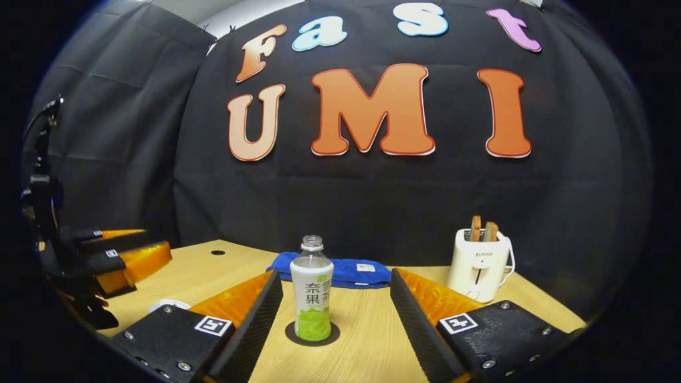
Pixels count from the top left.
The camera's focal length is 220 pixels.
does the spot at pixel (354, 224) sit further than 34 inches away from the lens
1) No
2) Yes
1)
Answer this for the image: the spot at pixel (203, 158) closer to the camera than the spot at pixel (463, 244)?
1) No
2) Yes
1)
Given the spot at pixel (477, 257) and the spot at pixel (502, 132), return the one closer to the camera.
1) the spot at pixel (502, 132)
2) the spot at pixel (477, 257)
2)
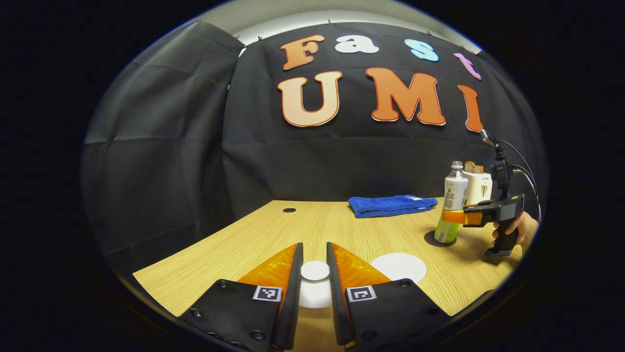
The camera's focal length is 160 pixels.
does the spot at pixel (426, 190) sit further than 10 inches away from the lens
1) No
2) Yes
2)
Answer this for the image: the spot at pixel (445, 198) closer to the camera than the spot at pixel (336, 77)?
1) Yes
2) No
1)
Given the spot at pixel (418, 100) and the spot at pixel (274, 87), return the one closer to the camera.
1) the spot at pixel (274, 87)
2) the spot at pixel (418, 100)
2)
